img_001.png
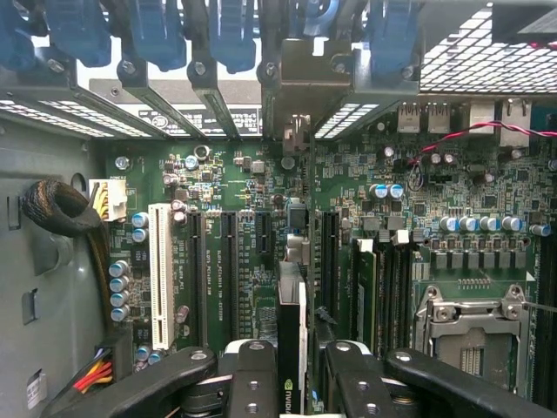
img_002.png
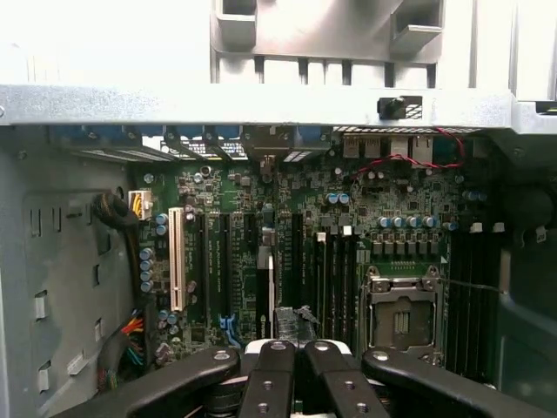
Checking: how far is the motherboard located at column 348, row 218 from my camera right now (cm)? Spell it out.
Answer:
thirty centimetres
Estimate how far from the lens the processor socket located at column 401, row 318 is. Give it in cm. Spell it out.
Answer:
thirty-one centimetres
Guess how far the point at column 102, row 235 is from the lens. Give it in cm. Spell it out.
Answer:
twenty-four centimetres
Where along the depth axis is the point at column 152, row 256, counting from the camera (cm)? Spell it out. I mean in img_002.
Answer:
twenty-nine centimetres
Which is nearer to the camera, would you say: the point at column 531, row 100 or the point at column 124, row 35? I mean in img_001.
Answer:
the point at column 124, row 35
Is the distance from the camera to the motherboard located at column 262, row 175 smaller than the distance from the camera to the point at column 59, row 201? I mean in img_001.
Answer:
no
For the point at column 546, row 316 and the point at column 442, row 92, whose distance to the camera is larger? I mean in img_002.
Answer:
the point at column 546, row 316
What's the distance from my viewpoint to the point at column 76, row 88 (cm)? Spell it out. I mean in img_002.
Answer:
fourteen centimetres
